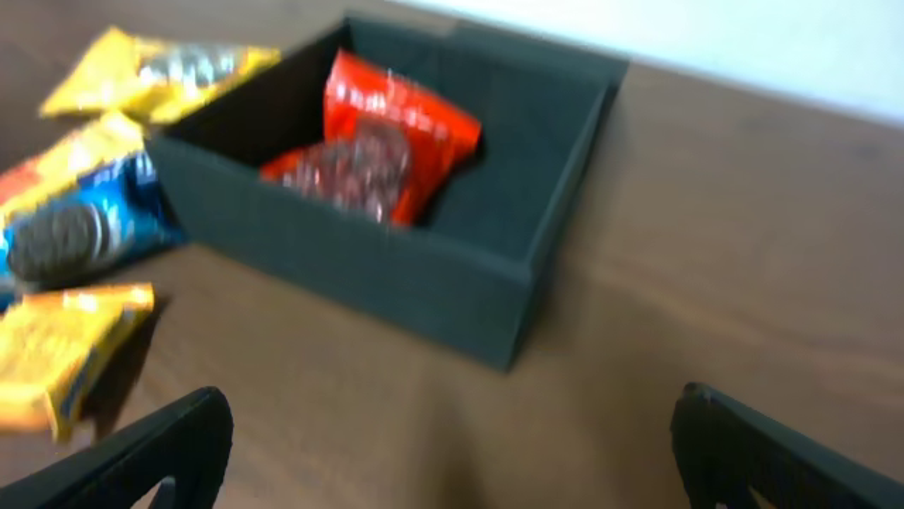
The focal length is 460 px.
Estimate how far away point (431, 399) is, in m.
0.22
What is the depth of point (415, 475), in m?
0.19
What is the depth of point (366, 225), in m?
0.19
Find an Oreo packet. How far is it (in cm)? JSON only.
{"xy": [102, 225], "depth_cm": 24.1}
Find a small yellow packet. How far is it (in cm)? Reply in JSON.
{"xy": [156, 78], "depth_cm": 35.0}
